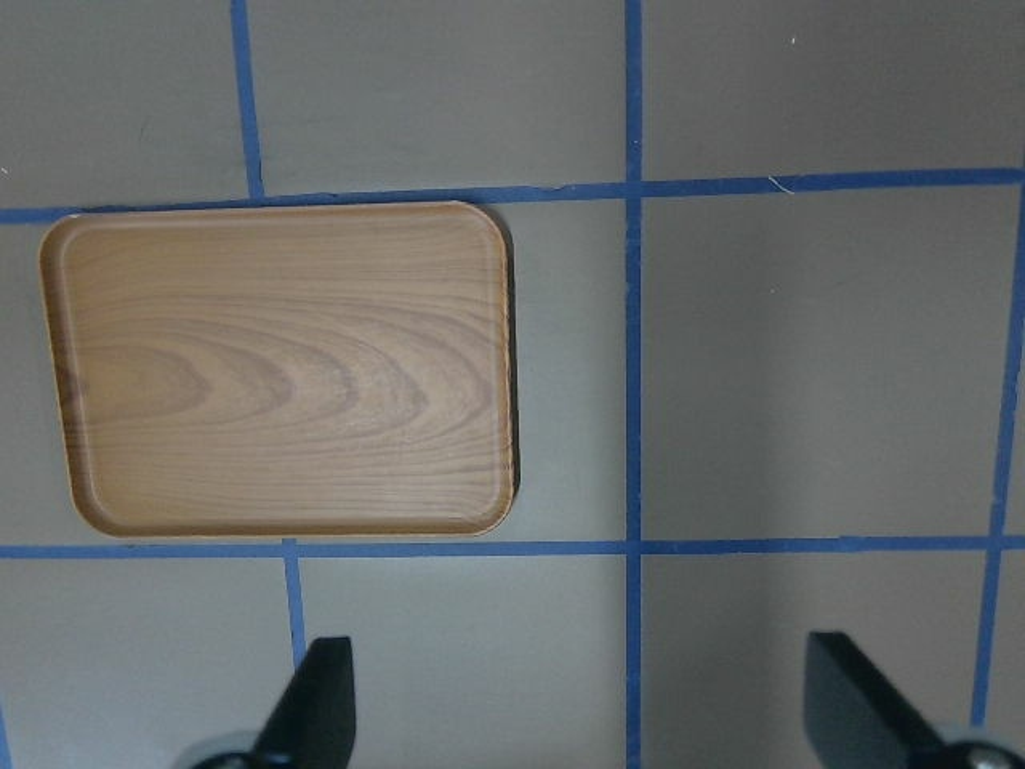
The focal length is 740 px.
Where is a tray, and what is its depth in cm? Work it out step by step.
Location: (279, 372)
Endpoints: (57, 380), (510, 366)
Span in pixels = sqrt((510 - 57)**2 + (380 - 366)**2) = 453 px
Physical span ~ 31.2 cm
Distance from the camera = focal length * physical span / span in pixels = 740 * 31.2 / 453 = 51.0 cm
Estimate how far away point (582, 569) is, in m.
0.52
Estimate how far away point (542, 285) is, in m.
0.48
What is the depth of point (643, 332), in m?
0.49
